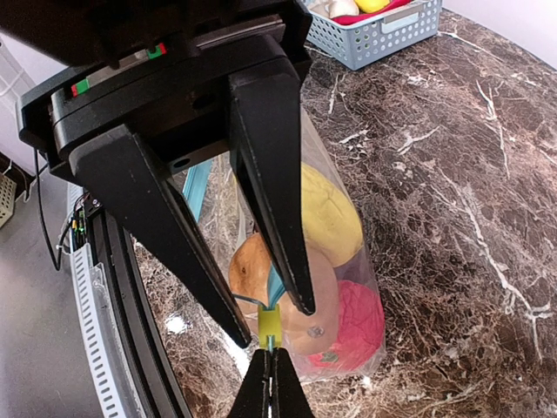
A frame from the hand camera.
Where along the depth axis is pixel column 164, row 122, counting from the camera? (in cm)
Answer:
It's roughly 8.1 centimeters from the lens.
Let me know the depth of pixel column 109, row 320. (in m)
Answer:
Depth: 0.328 meters.
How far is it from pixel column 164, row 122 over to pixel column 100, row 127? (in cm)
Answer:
Close to 1.9 centimeters.
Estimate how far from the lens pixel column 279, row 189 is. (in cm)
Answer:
8.3 centimeters.
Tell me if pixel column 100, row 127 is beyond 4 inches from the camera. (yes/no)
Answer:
no
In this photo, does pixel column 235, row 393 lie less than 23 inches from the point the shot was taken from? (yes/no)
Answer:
yes
